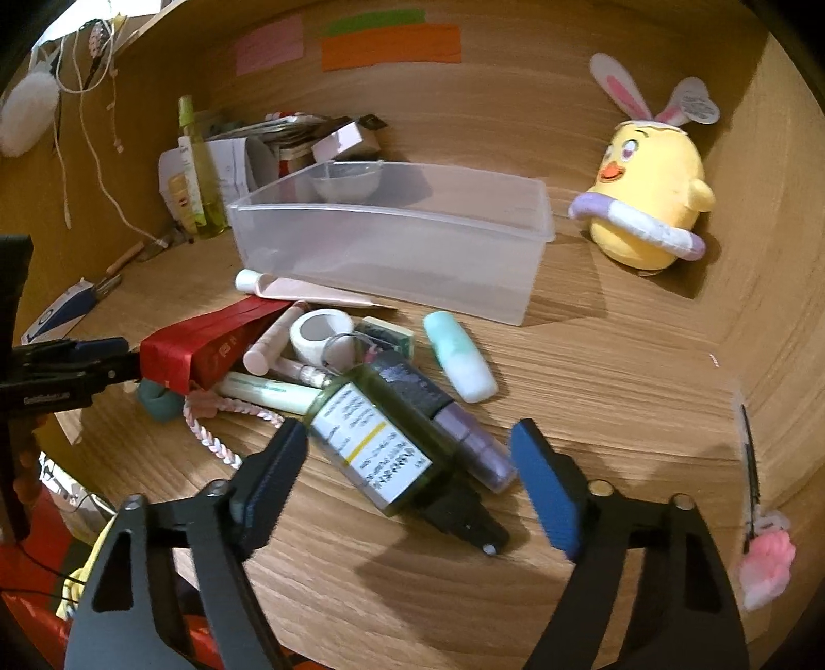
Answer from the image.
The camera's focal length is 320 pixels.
### With y measured upward from the image's bottom edge, which of the white tape roll or the yellow chick plush comes first when sorting by y ascending?
the white tape roll

### If the image is revealed gradually from the bottom up, which of the yellow chick plush or the mint tube at (x=459, y=361) appears first?
the mint tube

### Would pulling the mint tube at (x=459, y=361) toward the white tape roll mean dragging it to the left in the image?
yes

### Suppose a detector swapped the horizontal pixel positions of the white tape roll and the yellow chick plush, with x growing rightward. Would the x-value it gives the yellow chick plush be too large or too small?
too small

### After a horizontal flip of the picture, which one should I tell a viewer is the leftmost, the yellow chick plush or the mint tube at (x=459, y=361)?
the yellow chick plush

